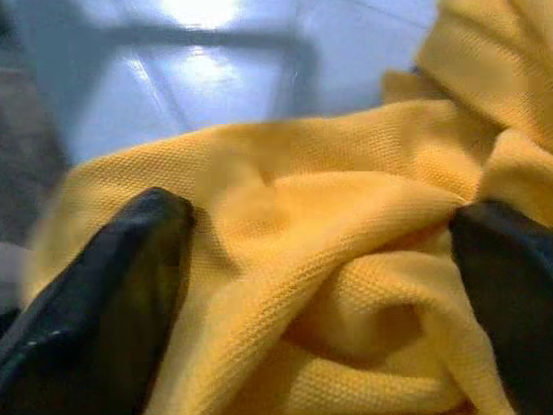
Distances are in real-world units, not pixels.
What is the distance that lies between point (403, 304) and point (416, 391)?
0.016m

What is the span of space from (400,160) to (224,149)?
47 mm

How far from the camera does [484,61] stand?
10.1 centimetres

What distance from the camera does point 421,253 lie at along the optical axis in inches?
3.40

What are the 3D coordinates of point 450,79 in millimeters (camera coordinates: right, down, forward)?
(49, -36, 111)

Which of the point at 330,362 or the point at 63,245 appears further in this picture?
the point at 63,245

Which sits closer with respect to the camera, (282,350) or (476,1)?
(282,350)

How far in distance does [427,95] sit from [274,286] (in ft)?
0.275

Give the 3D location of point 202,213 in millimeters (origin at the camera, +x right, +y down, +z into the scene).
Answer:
(-17, 1, 95)

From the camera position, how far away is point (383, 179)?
0.306 ft

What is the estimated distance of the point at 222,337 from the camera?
0.065m

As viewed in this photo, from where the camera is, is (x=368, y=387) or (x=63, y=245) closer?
(x=368, y=387)

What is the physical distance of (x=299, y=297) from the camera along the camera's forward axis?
0.069m

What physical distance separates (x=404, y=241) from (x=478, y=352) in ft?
0.081

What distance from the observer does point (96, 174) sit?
9.8 centimetres

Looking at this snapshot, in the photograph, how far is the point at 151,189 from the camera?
91mm

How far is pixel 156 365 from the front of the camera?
0.072 meters

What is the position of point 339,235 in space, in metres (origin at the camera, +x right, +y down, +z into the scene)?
(0.012, 0.005, 0.078)

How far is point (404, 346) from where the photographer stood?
0.078 m

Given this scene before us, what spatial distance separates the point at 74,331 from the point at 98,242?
1.8 cm

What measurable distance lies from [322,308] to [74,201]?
6.8 centimetres
